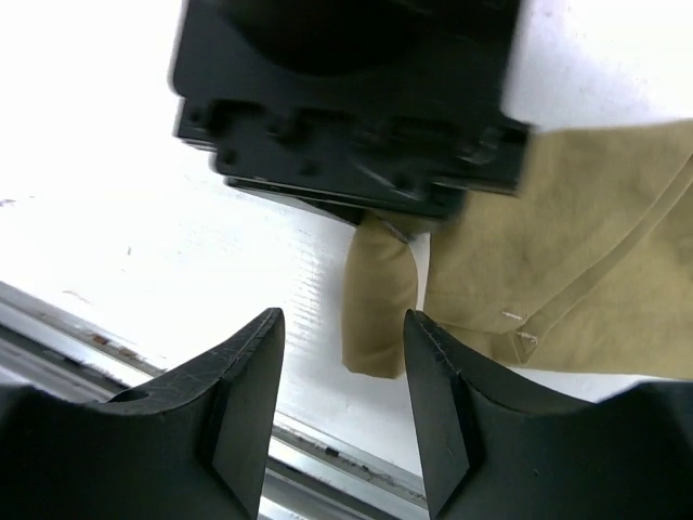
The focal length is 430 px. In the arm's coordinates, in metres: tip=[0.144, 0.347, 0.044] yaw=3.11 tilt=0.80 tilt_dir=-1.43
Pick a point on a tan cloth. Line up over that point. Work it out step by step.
Tan cloth: at (566, 276)
Where the gripper would land: (344, 302)
Error right in the picture ≈ 0.088 m
Error up in the picture ≈ 0.010 m
Picture right, in the arm's axes = (cos(yaw), sin(yaw)) = (cos(3.11), sin(3.11)) = (-1.000, 0.032)
Picture up, in the arm's axes = (-sin(yaw), cos(yaw)) = (-0.032, -1.000)
Move = error right × picture right + error up × picture up = 0.088 × (-1.000, 0.032) + 0.010 × (-0.032, -1.000) = (-0.088, -0.007) m
Goal = tip + move = (0.144, 0.347) + (-0.088, -0.007) = (0.056, 0.340) m
Distance to move = √((-0.088)² + (-0.007)²) = 0.088 m
Already lined up (within 0.02 m)? 0.088 ≥ 0.02, so no
